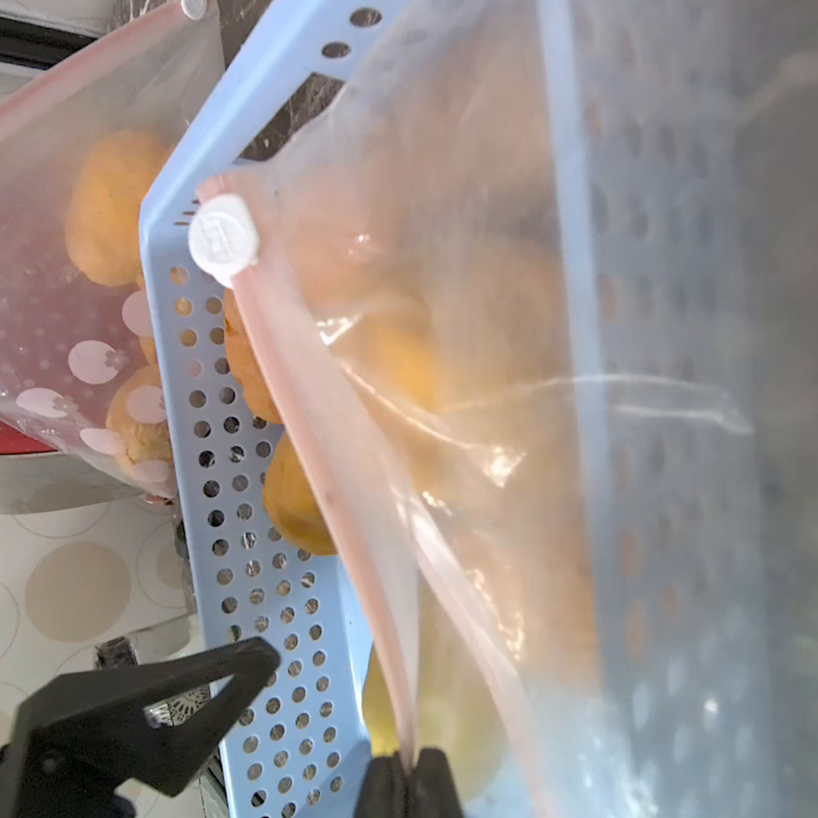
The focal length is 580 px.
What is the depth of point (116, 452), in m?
0.365
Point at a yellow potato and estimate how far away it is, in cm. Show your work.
Pixel: (126, 159)
Endpoints: (98, 283), (128, 130)
Apparent span = √((128 - 98)² + (283 - 130)²) = 156 px
Actual span ≈ 8.4 cm
Depth = focal length × actual span / apparent span = 580 × 8.4 / 156 = 31.2 cm
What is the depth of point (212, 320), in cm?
30.1
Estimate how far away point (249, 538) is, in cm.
32.0
